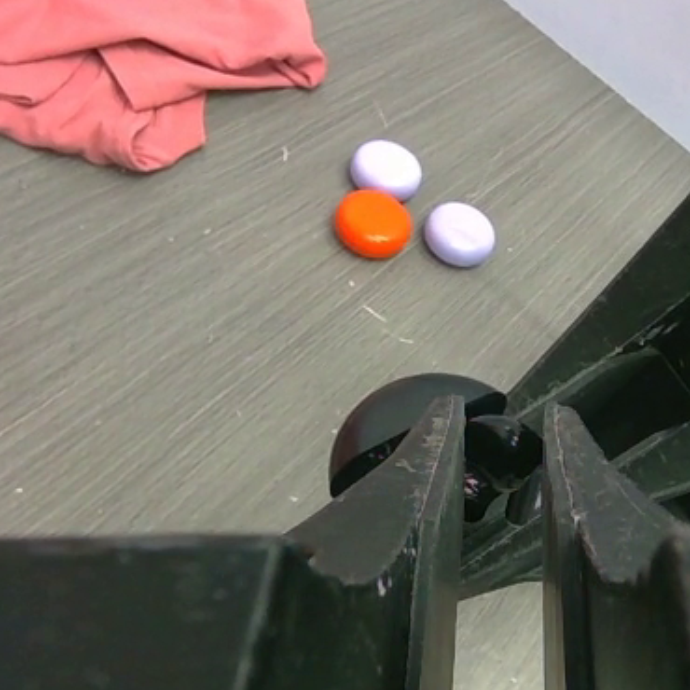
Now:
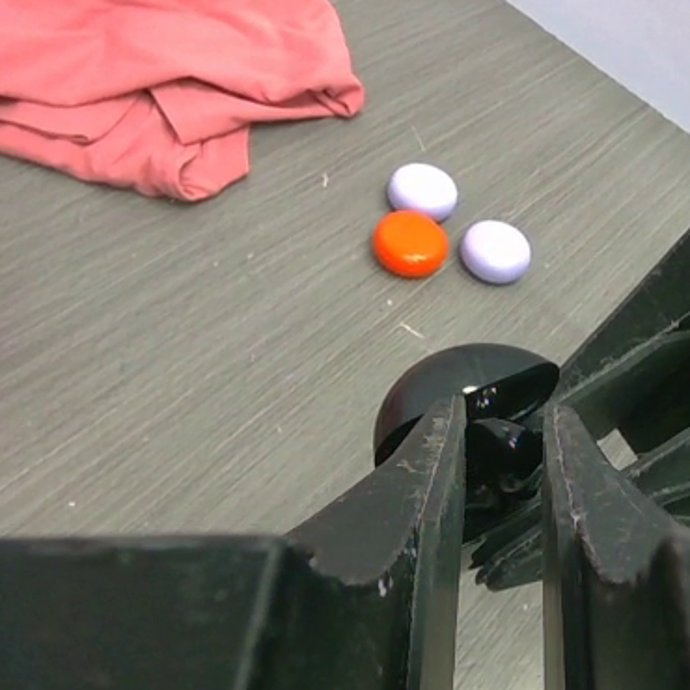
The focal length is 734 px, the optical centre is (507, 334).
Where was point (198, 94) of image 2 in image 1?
[151, 57]
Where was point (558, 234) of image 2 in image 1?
[521, 217]
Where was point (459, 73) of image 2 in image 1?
[423, 47]
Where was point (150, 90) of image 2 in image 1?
[98, 50]
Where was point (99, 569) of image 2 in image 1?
on the gripper
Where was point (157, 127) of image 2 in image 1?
[107, 91]
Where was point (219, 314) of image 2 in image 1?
[174, 292]
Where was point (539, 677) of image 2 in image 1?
[500, 662]
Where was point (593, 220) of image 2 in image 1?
[556, 205]
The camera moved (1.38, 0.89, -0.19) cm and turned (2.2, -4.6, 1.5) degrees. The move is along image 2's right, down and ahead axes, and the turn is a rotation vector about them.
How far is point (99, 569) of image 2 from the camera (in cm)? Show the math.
Same point in image 1: it moves with the camera, so can't triangulate
Depth ≈ 3.4 cm
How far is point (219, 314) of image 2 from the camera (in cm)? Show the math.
Same point in image 1: (174, 292)
Lens distortion: small
With the camera's turn undone = (174, 292) rotated by (-2.2, 4.6, -1.5) degrees = (242, 329)
Disparity in x = 242 − 219 = 23 px
Pixels from centre = 242 − 507 = -265 px
Depth = (focal length × move right − pixels from centre × move ahead) ÷ disparity = (734 × 1.38 − (-265) × (-0.19)) ÷ 23 = (1012.92 − 50.35) ÷ 23 = 962.57 ÷ 23 = 41.9 cm
